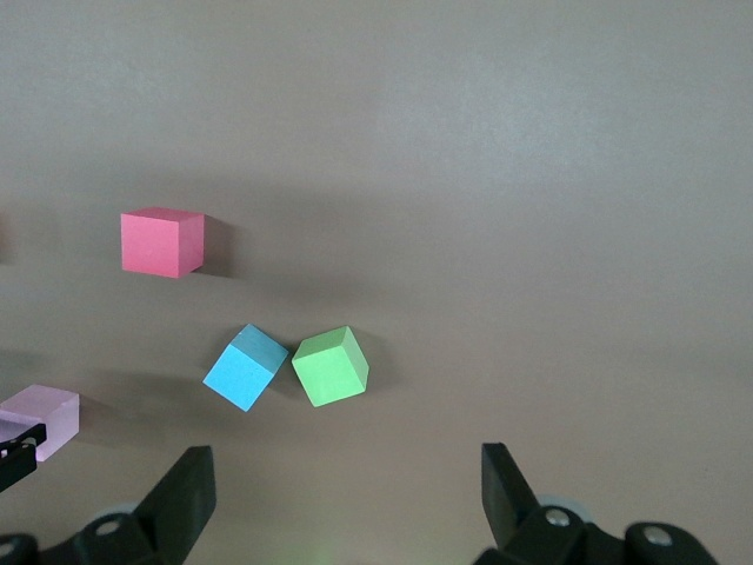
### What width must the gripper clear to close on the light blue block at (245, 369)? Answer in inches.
roughly 2.3 in

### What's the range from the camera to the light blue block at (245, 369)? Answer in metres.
roughly 0.485 m

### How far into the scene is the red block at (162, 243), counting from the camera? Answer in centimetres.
roughly 45.4 cm

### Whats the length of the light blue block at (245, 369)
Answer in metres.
roughly 0.082 m

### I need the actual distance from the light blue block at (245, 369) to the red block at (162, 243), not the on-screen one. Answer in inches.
roughly 6.1 in

